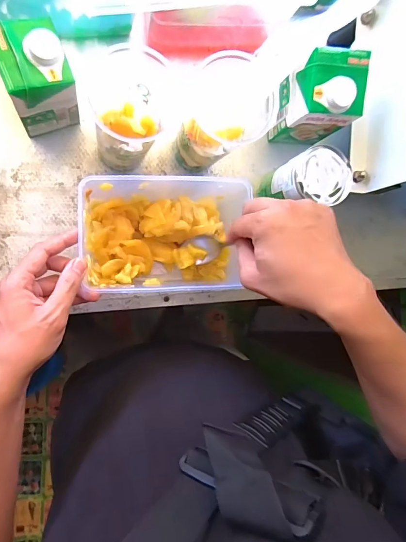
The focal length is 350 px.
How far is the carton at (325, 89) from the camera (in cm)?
46.1
